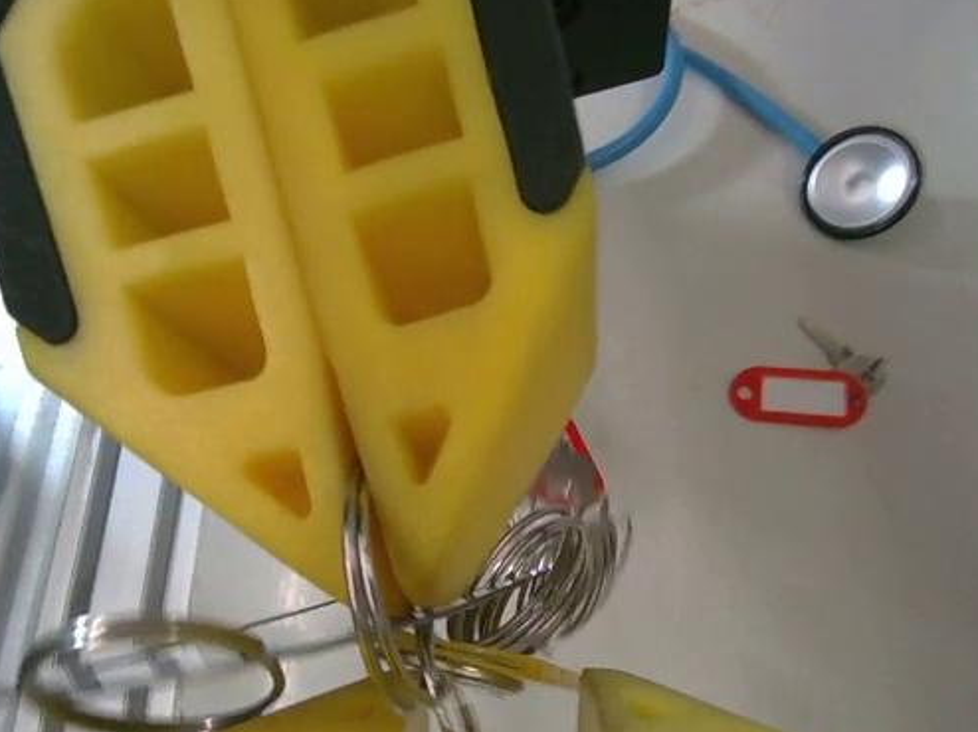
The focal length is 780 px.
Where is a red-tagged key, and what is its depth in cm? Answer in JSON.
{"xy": [784, 396], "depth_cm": 29.1}
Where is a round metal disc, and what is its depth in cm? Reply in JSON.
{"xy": [864, 175], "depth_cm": 31.3}
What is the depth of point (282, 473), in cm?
6.7
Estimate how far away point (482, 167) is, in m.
0.063
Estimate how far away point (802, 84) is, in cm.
35.8
